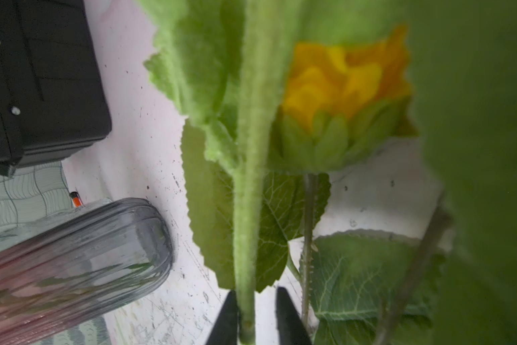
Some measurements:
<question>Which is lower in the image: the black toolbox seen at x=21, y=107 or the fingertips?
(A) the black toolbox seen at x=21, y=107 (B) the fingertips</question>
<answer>B</answer>
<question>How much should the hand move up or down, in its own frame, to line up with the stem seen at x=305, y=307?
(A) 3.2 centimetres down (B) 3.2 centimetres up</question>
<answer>A</answer>
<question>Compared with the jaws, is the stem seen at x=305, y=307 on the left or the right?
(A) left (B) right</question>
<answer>B</answer>
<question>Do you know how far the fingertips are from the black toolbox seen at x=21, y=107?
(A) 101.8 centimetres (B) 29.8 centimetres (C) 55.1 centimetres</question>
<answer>B</answer>
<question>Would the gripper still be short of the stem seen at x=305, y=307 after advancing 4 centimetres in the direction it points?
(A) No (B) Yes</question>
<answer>A</answer>
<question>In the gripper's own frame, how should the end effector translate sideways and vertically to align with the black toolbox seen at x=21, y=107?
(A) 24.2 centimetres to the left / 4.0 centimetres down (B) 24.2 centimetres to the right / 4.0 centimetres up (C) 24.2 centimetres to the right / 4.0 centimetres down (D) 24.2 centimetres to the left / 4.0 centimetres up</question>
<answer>D</answer>
